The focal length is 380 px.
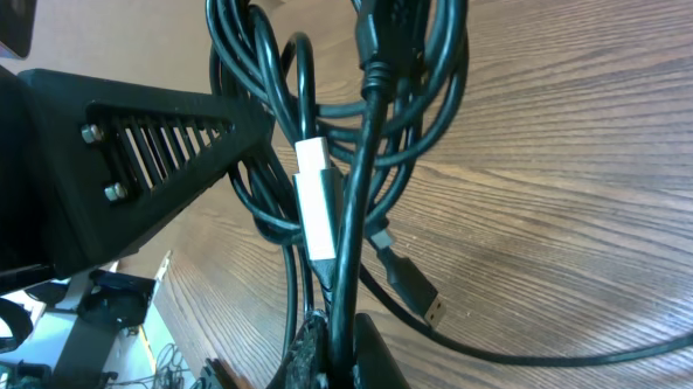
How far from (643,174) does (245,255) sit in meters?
0.56

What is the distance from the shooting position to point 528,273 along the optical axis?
0.998 feet

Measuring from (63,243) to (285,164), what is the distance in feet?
1.81

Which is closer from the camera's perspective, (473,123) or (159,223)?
(159,223)

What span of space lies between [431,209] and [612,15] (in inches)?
9.23

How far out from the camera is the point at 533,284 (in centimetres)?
29.9

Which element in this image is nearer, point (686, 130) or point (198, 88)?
point (686, 130)

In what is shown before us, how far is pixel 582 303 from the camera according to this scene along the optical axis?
0.27m

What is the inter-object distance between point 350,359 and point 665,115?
31.7cm

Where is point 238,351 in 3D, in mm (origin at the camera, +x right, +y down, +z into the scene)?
(-162, 236, 573)

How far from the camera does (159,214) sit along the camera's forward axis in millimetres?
133

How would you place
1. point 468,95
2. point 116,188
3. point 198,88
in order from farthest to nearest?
point 198,88
point 468,95
point 116,188

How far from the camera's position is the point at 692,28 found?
0.908 feet

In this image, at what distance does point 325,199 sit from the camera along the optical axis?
9.6cm

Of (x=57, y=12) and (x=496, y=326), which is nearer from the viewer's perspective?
(x=496, y=326)

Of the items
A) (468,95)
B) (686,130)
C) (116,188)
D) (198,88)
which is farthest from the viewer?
(198,88)

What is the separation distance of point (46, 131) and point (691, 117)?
36.5cm

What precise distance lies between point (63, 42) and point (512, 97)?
84.3 centimetres

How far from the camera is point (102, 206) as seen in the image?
0.406ft

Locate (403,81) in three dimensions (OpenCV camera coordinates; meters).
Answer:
(0.014, -0.028, 0.093)

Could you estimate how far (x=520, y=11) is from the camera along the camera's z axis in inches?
15.68

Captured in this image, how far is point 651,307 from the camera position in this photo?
242 mm

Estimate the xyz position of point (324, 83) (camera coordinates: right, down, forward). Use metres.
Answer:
(-0.038, -0.192, 0.654)
